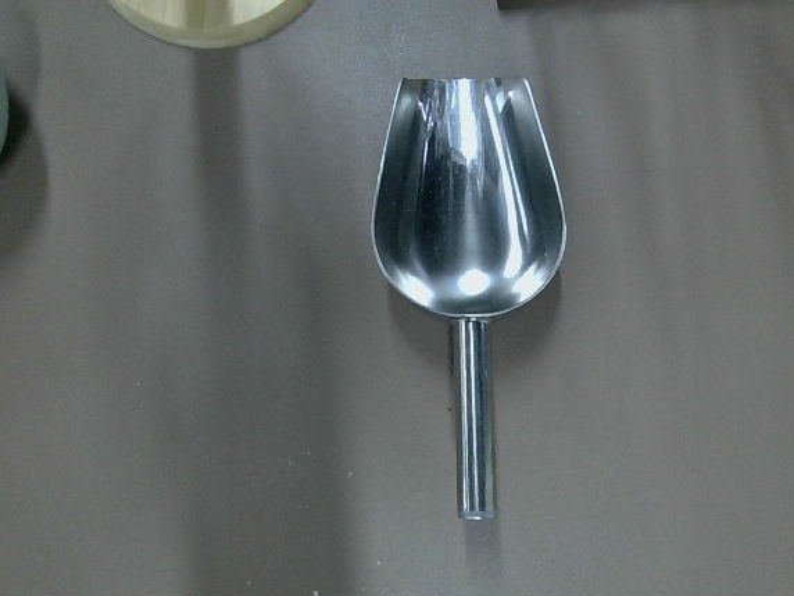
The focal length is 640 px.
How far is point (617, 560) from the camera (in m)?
0.347
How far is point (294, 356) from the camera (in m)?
0.354
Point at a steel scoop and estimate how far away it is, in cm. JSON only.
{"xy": [471, 236], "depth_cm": 33.2}
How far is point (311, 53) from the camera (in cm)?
36.6
